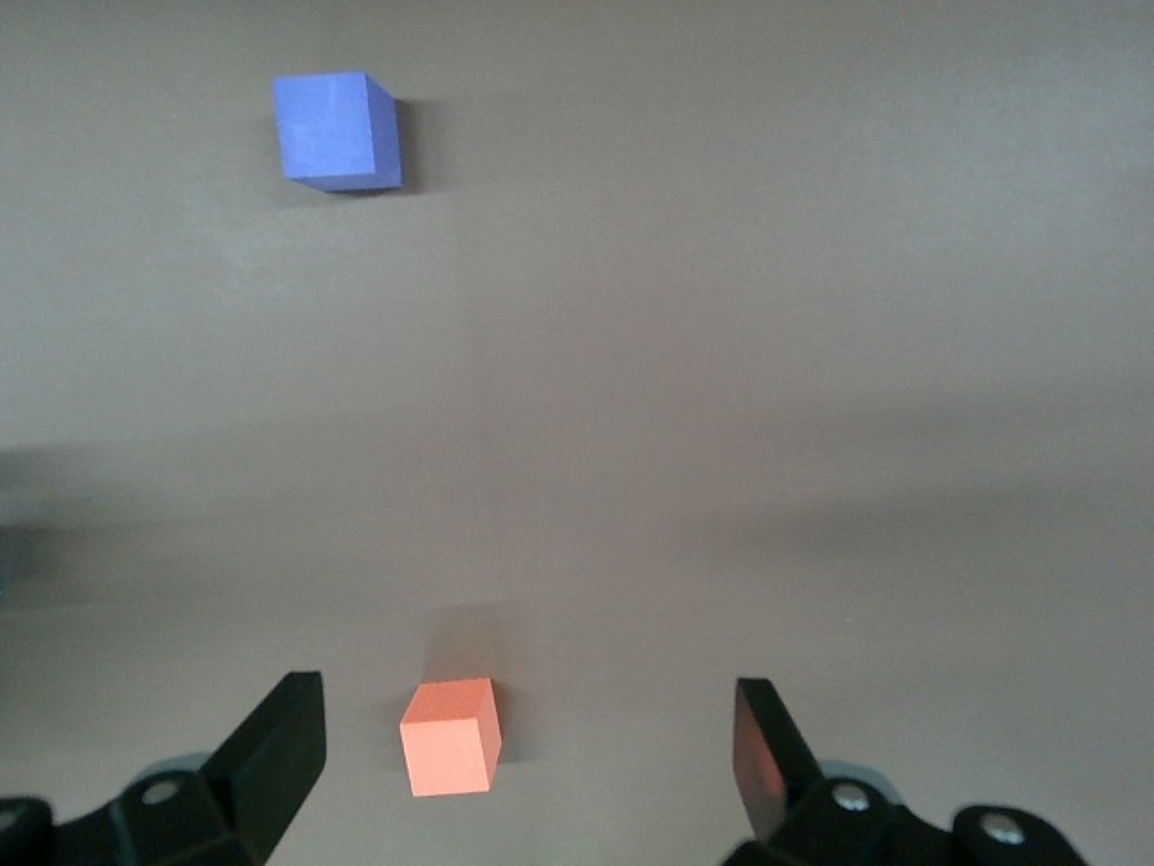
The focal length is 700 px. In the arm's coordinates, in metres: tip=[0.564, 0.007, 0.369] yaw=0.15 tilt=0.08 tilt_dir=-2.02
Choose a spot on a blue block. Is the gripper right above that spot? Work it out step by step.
Blue block: pixel (334, 116)
Spot straight below the gripper: (583, 426)
Offset right in the image ≈ -0.152 m
Offset up in the image ≈ 0.208 m
Image right, in the arm's axes = (cos(yaw), sin(yaw)) = (cos(0.15), sin(0.15)) = (0.989, 0.149)
Image up, in the arm's axes = (-sin(yaw), cos(yaw)) = (-0.149, 0.989)
Move = offset right · image right + offset up · image up = -0.152 · (0.989, 0.149) + 0.208 · (-0.149, 0.989) = (-0.181, 0.183) m
Target = tip + move = (0.564, 0.007) + (-0.181, 0.183) = (0.383, 0.190) m
Length of the move = √((-0.181)² + 0.183²) = 0.257 m
Lined up (within 0.02 m)? 0.257 ≥ 0.02, so no
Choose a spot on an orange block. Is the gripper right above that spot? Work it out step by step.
Orange block: pixel (451, 731)
Spot straight below the gripper: (583, 426)
Offset right in the image ≈ -0.100 m
Offset up in the image ≈ -0.222 m
Image right, in the arm's axes = (cos(yaw), sin(yaw)) = (cos(0.15), sin(0.15)) = (0.989, 0.149)
Image up, in the arm's axes = (-sin(yaw), cos(yaw)) = (-0.149, 0.989)
Move = offset right · image right + offset up · image up = -0.100 · (0.989, 0.149) + (-0.222) · (-0.149, 0.989) = (-0.066, -0.234) m
Target = tip + move = (0.564, 0.007) + (-0.066, -0.234) = (0.498, -0.227) m
Length of the move = √((-0.066)² + (-0.234)²) = 0.243 m
Lined up (within 0.02 m)? 0.243 ≥ 0.02, so no
